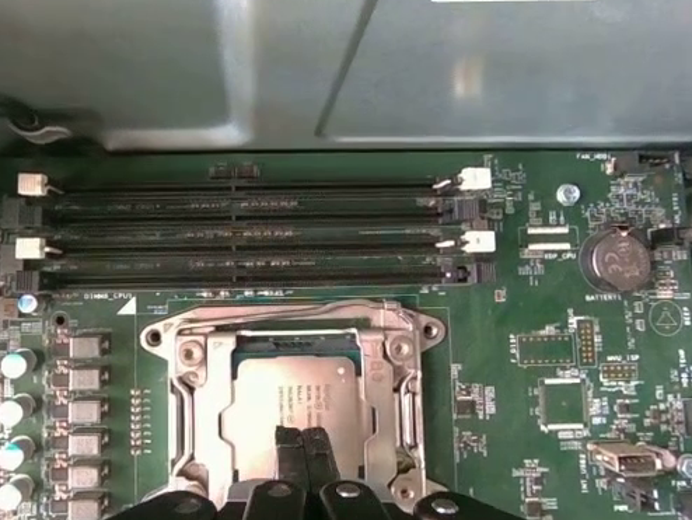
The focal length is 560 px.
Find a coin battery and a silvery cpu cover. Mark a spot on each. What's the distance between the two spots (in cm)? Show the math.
Coin battery: at (617, 261), depth ≈ 18.9 cm
Silvery cpu cover: at (292, 407), depth ≈ 17.9 cm
Difference across the image ≈ 12.2 cm
Depth difference = 18.9 − 17.9 = 1.0 cm
Distance = √(difference across the image² + depth difference²) = √(12.2² + 1.0²) = 12.2 cm
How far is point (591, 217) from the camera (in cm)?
19.7
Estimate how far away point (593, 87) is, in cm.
14.3
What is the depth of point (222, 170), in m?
0.194
